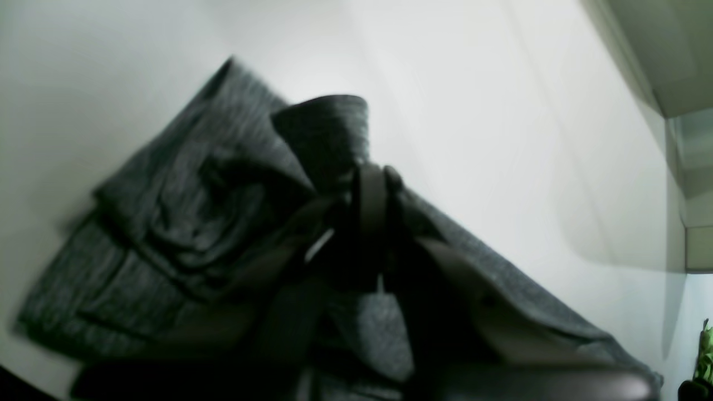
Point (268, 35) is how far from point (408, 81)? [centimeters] Estimated: 11.2 cm.
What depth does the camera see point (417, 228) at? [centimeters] Somewhere near 9.0 cm.
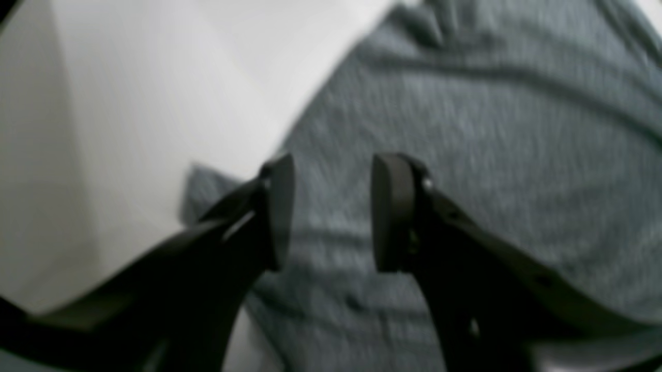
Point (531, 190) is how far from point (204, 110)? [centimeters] Estimated: 26.8 cm.
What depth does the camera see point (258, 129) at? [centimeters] Somewhere near 19.3 cm.
